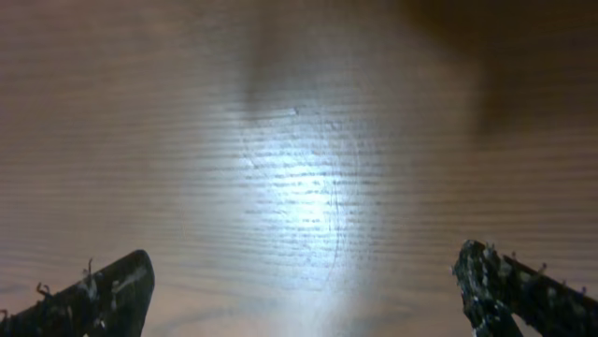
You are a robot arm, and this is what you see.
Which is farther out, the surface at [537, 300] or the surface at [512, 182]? surface at [512, 182]
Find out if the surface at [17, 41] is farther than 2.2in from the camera Yes
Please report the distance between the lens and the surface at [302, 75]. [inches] 4.7
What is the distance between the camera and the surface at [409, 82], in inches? 4.5
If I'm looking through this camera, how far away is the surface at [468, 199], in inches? 5.3
